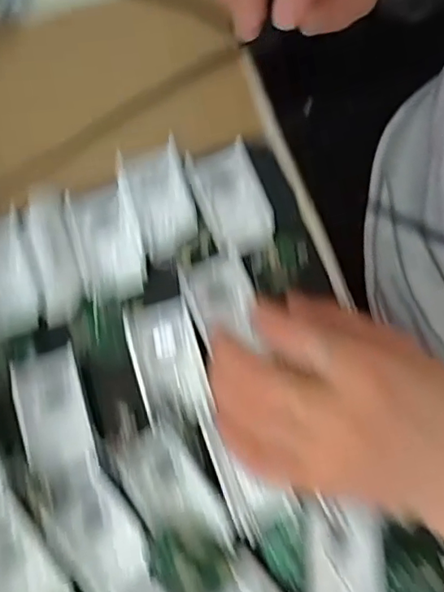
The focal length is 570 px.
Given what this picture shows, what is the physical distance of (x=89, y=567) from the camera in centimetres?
30.8

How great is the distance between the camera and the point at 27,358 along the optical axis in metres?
0.325

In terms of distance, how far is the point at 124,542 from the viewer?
316 mm

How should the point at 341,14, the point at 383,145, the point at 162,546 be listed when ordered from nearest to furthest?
the point at 341,14, the point at 162,546, the point at 383,145

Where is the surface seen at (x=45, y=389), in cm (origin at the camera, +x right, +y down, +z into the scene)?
(-9.6, 4.8, 32.6)

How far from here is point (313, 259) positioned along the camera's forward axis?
332mm

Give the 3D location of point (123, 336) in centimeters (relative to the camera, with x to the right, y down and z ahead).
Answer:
(-5.4, 1.9, 32.3)

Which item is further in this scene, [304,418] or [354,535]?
[354,535]

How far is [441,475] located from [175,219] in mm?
178

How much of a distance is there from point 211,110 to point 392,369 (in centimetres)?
20.8

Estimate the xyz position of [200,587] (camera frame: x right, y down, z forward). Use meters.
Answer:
(-0.010, 0.134, 0.299)

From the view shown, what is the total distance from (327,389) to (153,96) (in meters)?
0.222

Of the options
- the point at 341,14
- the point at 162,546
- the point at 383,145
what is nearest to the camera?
the point at 341,14

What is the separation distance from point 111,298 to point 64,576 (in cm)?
13.4

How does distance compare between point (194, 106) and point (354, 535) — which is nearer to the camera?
point (354, 535)

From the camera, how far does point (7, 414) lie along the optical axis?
309 millimetres

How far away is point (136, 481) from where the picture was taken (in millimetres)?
310

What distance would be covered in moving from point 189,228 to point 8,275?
11.0 cm

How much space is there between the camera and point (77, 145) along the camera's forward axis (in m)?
0.354

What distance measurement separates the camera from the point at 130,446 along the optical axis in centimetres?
31.6

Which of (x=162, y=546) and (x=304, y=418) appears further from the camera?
(x=162, y=546)

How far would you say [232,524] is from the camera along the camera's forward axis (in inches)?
11.93

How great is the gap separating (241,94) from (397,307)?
18.7cm
